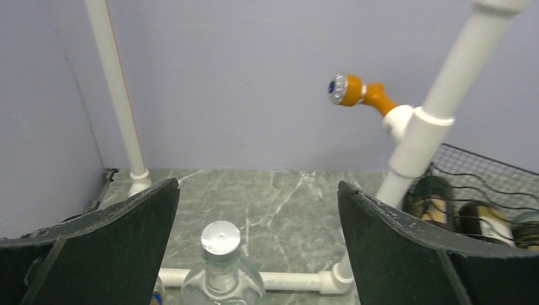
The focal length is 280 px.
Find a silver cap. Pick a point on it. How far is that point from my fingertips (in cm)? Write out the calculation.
Where the fingertips would meet: pixel (257, 186), depth ≈ 14.9 cm
Silver cap: pixel (221, 236), depth ≈ 22.5 cm
Ahead = object depth - fingertip depth = 22.5 - 14.9 = 7.6 cm
Right of the fingertips ≈ -3.3 cm
Down from the fingertips ≈ 5.0 cm
Straight-line distance = √(ahead² + right² + down²) = √(7.6² + (-3.3)² + 5.0²) = 9.7 cm
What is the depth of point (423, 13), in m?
0.468
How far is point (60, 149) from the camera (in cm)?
45.0
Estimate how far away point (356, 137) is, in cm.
62.5
